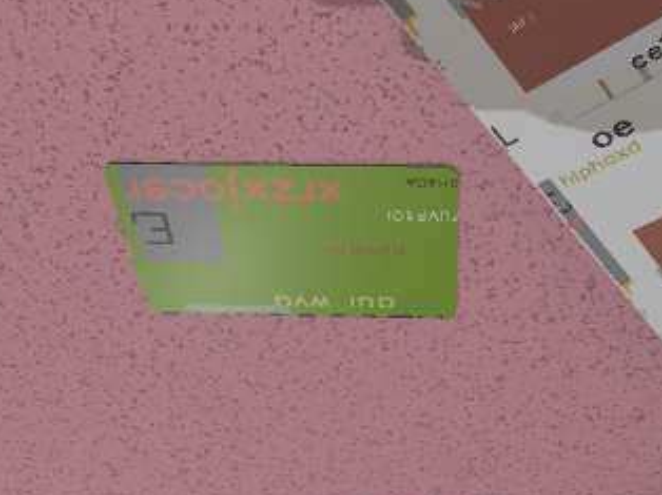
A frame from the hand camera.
Say the depth of the card @ (291, 239).
about 228 mm

Any idea how far the spot at pixel (98, 321) is from the spot at pixel (646, 106)?
about 165 mm

Depth-wise, the spot at pixel (585, 236) or the spot at pixel (542, 407): which comes first?
the spot at pixel (585, 236)

How far does the camera sit from the spot at pixel (526, 302)?
about 236 mm

How far back from the lens is the spot at pixel (646, 106)?
about 173 mm

distance the card @ (291, 239) and the spot at pixel (100, 350)
about 79 mm

Judge whether the spot at pixel (100, 350) lies more than 100 mm away from the camera.
yes

